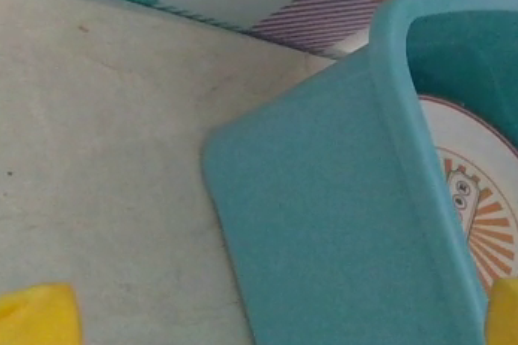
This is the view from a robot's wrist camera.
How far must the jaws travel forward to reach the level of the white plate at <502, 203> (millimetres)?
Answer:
264mm forward.
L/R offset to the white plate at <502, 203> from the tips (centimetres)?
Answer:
Maybe 15.8cm to the right.
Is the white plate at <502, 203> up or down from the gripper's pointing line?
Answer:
It's down in the gripper's frame.
